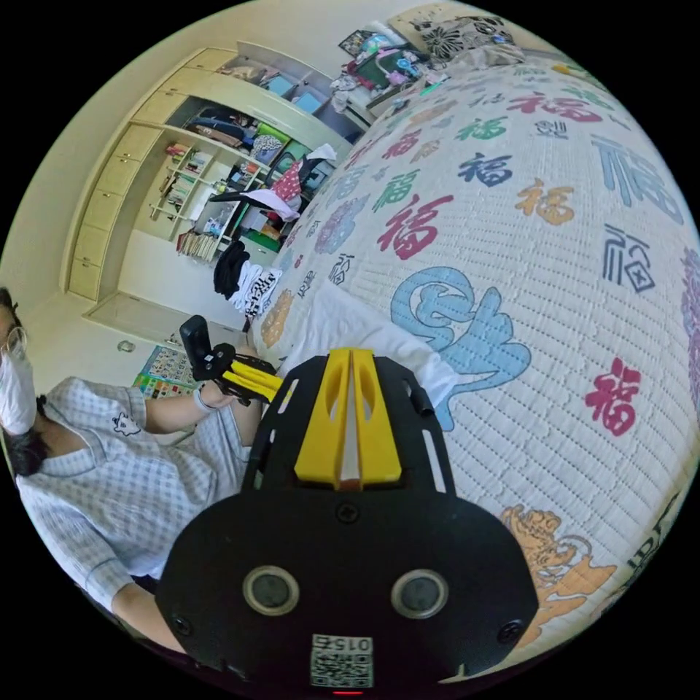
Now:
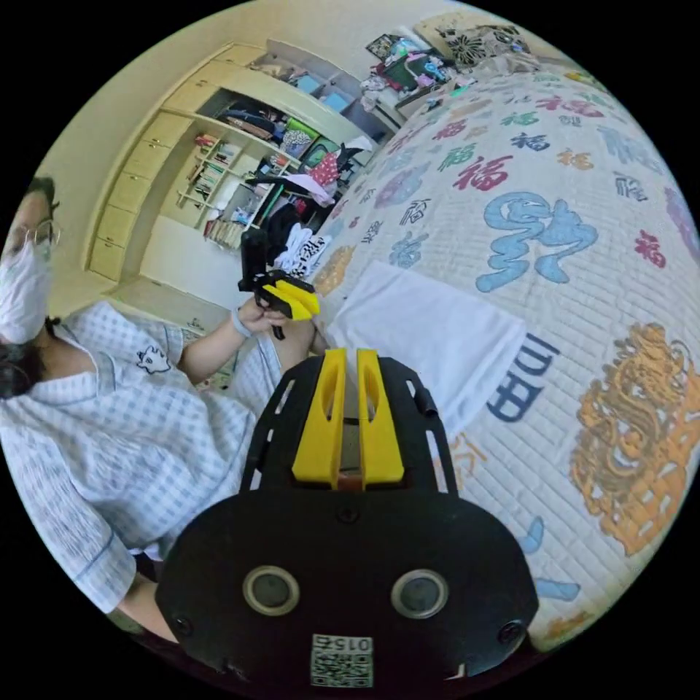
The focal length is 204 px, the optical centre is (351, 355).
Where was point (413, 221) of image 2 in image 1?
[335, 284]
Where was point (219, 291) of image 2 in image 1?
[195, 302]
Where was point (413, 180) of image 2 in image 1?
[349, 220]
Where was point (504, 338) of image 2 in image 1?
hidden
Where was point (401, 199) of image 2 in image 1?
[333, 247]
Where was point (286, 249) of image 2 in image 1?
[237, 288]
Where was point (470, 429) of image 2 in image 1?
hidden
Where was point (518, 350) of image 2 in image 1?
hidden
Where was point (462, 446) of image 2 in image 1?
hidden
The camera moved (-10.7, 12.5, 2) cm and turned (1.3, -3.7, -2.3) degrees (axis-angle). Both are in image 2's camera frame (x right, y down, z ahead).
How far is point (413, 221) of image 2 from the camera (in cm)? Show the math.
In image 1: (335, 284)
Lens distortion: too large to triangulate
Depth ≈ 29.6 cm
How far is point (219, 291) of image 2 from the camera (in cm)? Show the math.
In image 1: (195, 302)
Lens distortion: too large to triangulate
Depth ≈ 226.9 cm
